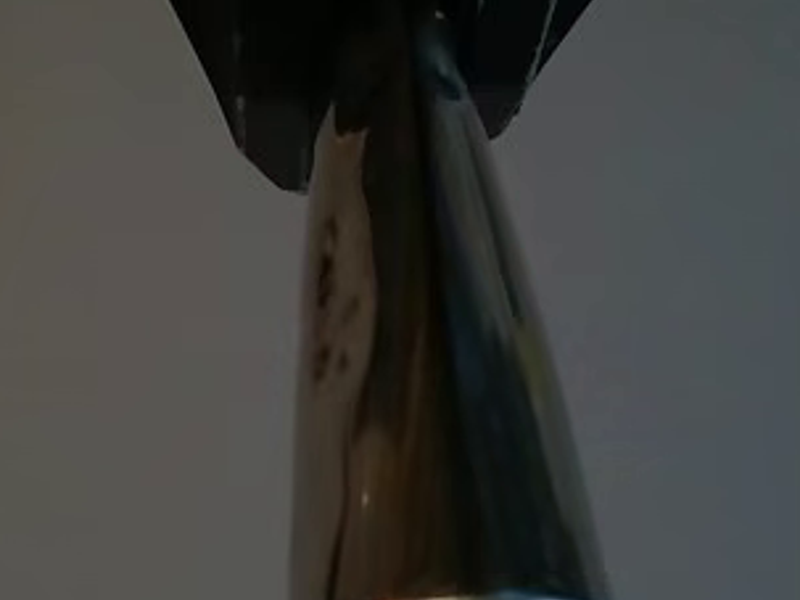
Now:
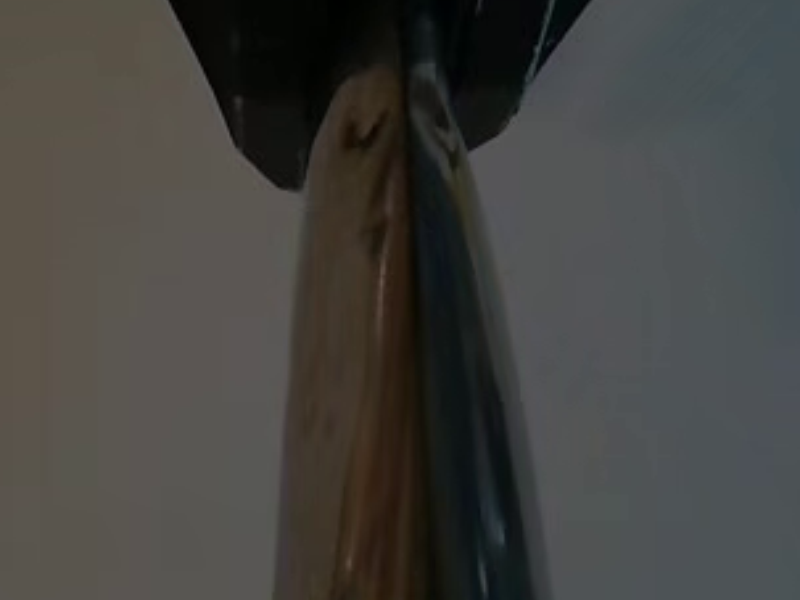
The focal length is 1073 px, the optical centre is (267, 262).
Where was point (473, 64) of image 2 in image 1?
on the gripper
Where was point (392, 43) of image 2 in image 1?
on the gripper
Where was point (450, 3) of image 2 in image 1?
on the gripper
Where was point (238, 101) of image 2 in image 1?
on the gripper
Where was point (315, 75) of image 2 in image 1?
on the gripper
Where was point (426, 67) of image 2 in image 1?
on the gripper
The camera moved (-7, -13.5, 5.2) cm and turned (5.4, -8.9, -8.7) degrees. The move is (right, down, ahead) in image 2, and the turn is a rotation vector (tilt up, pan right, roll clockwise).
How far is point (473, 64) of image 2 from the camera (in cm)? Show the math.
Same point in image 1: it moves with the camera, so can't triangulate
Depth by eye: about 8.2 cm
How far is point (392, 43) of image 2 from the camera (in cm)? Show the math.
Same point in image 1: it moves with the camera, so can't triangulate
Depth by eye: about 7.3 cm
